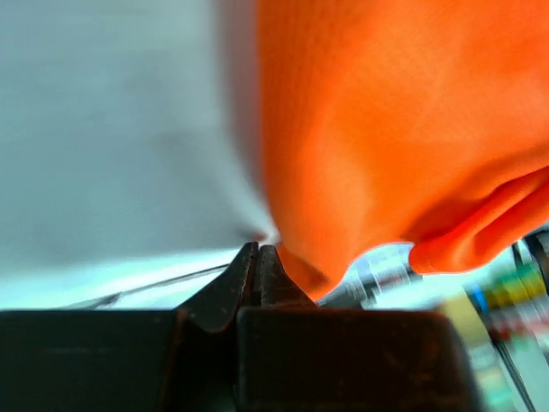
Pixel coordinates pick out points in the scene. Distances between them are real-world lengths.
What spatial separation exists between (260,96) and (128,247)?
75mm

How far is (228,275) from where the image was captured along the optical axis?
10.7 cm

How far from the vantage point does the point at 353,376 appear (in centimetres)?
3.2

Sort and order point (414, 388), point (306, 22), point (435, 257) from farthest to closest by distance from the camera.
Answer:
point (435, 257) → point (306, 22) → point (414, 388)

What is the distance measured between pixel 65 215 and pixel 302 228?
3.00 inches

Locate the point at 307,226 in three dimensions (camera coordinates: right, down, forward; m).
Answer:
(0.012, 0.007, 0.131)

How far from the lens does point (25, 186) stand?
73mm

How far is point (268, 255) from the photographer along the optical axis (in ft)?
0.414

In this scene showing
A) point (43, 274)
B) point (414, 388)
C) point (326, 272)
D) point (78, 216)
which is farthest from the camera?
point (326, 272)

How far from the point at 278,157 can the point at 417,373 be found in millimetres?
70

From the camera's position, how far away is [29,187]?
2.89 inches

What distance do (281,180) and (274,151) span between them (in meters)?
0.015

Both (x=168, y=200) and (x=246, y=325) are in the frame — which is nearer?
(x=246, y=325)

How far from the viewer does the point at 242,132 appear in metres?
0.082

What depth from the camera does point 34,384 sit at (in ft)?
0.104

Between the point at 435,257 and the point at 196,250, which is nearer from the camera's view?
the point at 196,250

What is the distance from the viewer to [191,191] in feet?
0.321

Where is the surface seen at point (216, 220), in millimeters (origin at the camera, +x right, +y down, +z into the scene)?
(-19, 5, 123)

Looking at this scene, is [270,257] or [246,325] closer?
[246,325]

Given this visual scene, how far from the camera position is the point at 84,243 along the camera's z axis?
10.7 centimetres

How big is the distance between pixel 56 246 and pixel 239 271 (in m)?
0.053

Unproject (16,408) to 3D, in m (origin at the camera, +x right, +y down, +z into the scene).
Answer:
(-0.022, 0.017, 0.030)
